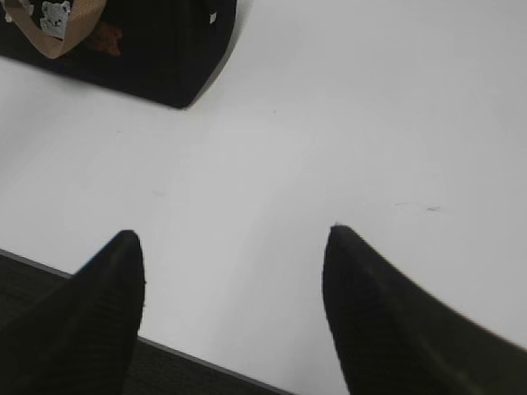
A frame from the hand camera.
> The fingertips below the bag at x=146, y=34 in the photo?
Yes.
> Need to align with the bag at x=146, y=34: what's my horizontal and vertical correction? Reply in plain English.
Jog 72 millimetres left and 21 millimetres up.
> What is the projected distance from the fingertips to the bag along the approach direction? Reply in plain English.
It's 306 millimetres.
